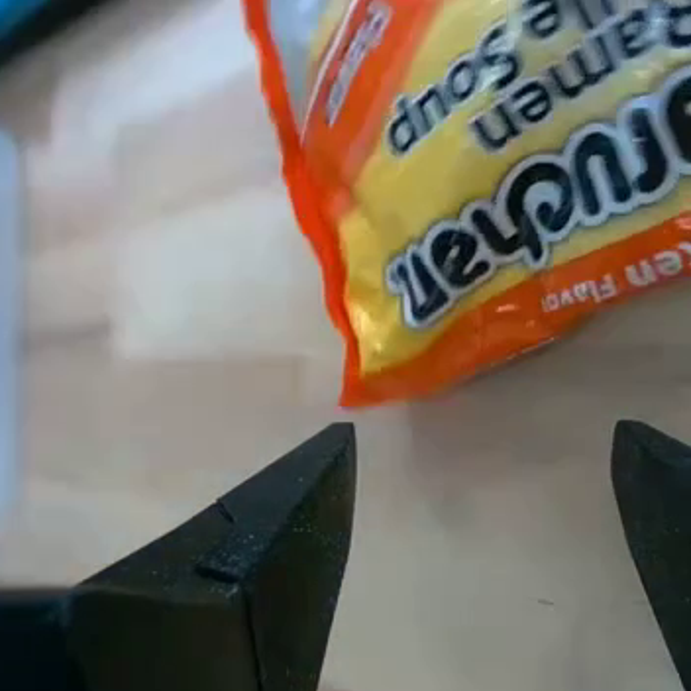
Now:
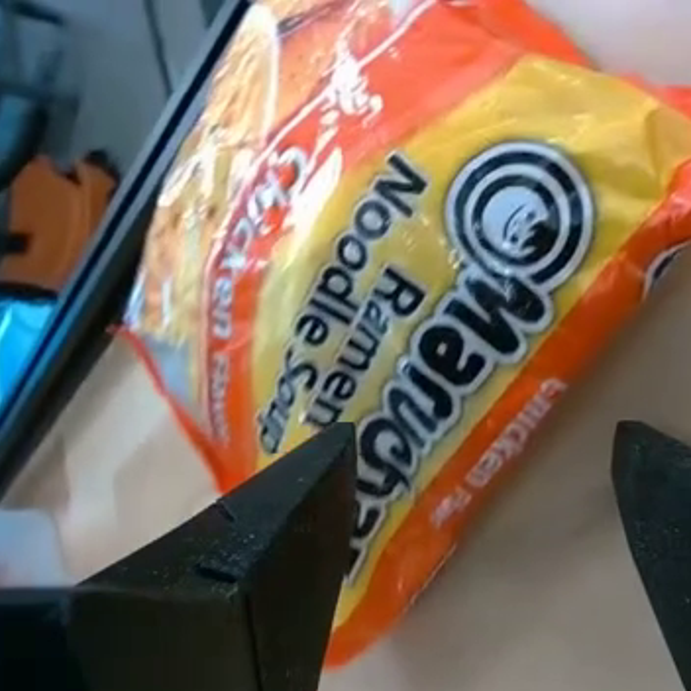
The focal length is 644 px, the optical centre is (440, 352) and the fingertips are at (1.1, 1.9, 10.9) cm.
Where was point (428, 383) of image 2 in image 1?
[651, 143]
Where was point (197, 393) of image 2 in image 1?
[322, 46]
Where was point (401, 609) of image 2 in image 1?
[445, 382]
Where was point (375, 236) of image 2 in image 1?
out of view
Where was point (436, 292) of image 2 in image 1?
out of view
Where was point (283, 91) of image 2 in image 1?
out of view
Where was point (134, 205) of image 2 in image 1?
out of view
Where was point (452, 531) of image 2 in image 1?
[567, 320]
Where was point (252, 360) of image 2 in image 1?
[430, 26]
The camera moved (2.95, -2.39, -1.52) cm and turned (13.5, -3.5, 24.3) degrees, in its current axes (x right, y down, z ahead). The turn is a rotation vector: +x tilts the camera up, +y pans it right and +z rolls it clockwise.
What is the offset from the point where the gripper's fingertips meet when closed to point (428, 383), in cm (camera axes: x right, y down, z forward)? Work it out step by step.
Same point in image 1: (651, 143)
Lens distortion: small
Corrected for the turn = (651, 143) rotated by (-13.5, 3.5, -24.3) degrees = (610, 223)
Disparity in x = 610 - 428 = 182 px
Pixels from centre = 610 - 440 = 170 px
Depth = (focal length * move right - pixels from centre * move ahead) / disparity = (644 * 2.95 - 170 * (-1.52)) / 182 = (1899.8 - (-258.4)) / 182 = 2158.2 / 182 = 11.9 cm
Right of the camera = (x - centre x) * depth / focal length = (428 - 440) * 11.9 / 644 = -0.2 cm
Down from the camera = (y - centre y) * depth / focal length = (383 - 352) * 11.9 / 644 = 0.6 cm
Offset = (right, down, depth) - fingertips = (-0.2, 0.6, 11.9) - (1.1, 1.9, 10.9) = (-1.3, -1.3, 1.0) cm
Is that point where the fingertips would close? maybe
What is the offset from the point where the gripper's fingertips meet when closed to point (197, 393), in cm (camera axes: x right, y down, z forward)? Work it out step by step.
Same point in image 1: (322, 46)
Lens distortion: small
Corrected for the turn = (322, 46) rotated by (-13.5, 3.5, -24.3) degrees = (292, 274)
Disparity in y = 274 - 393 = -119 px
Pixels from centre = 274 - 352 = -78 px
Depth = (focal length * move down - pixels from centre * move ahead) / disparity = (644 * (-2.39) - (-78) * (-1.52)) / (-119) = (-1539.16 - 118.56) / (-119) = -1657.72 / (-119) = 13.9 cm
Right of the camera = (x - centre x) * depth / focal length = (197 - 440) * 13.9 / 644 = -5.2 cm
Down from the camera = (y - centre y) * depth / focal length = (393 - 352) * 13.9 / 644 = 0.9 cm
Offset = (right, down, depth) - fingertips = (-5.2, 0.9, 13.9) - (1.1, 1.9, 10.9) = (-6.3, -1.0, 3.0) cm
Is that point where the fingertips would close? no
